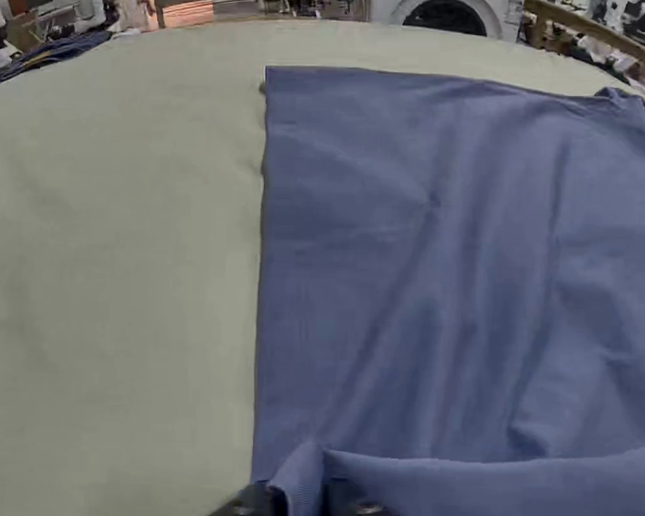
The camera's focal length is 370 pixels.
the point at <174, 33>/the point at <557, 129> farther from lens = the point at <174, 33>
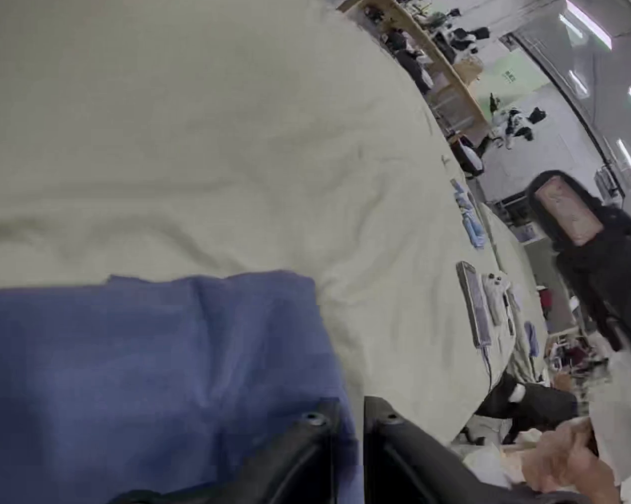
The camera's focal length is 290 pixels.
the point at <473, 333>/the point at <137, 399> farther from lens = the point at <473, 333>
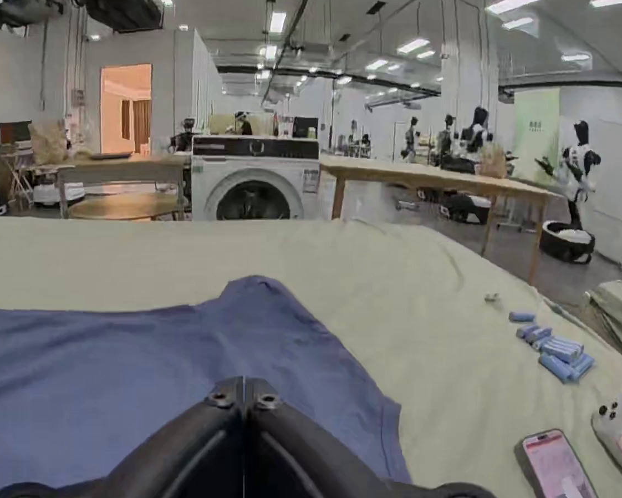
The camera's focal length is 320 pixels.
the point at <323, 16>/the point at <507, 240> farther from lens = the point at <323, 16>
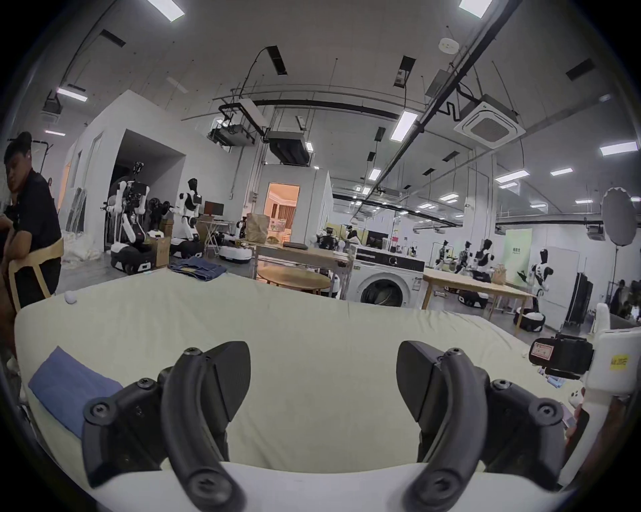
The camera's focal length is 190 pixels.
the point at <360, 278>/the point at <197, 313> farther from lens = the point at <360, 278>
